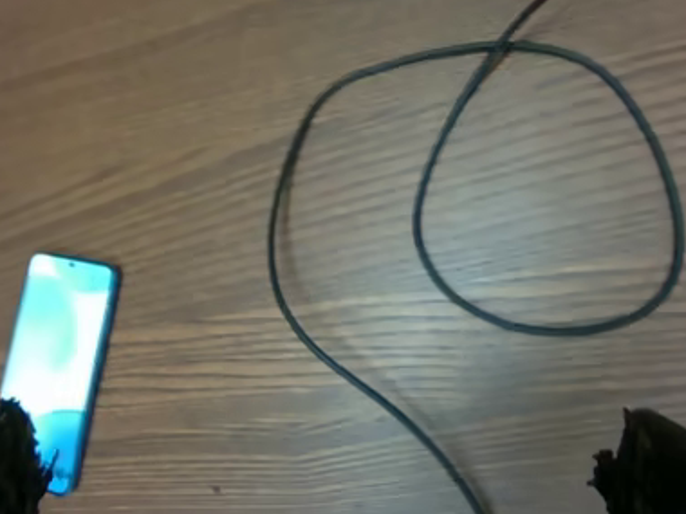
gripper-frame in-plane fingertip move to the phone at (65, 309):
19.3 cm left / 15.7 cm down.
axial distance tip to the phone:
27.7 cm.
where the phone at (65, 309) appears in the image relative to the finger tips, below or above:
Above.
